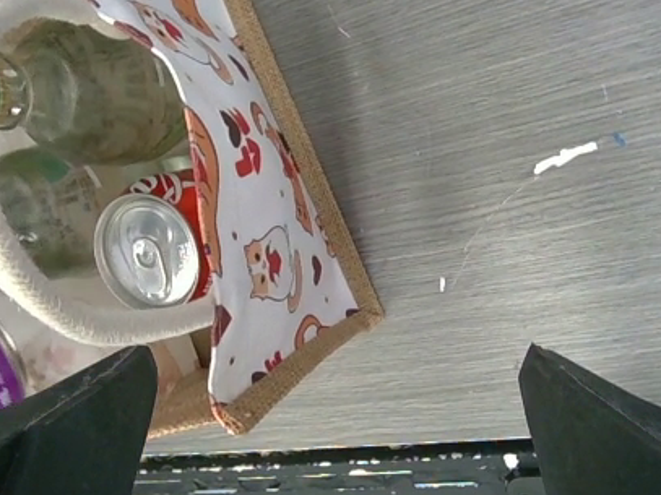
**Question:** Assess if pixel (392,442) is at a larger distance from the camera than pixel (57,26).
**Answer:** yes

**Question:** Distance of pixel (229,388) from the lens? No need to be exact.
**Answer:** roughly 10 inches

**Question:** Does pixel (241,221) appear closer to the camera than pixel (237,67) in this picture?
**Answer:** yes

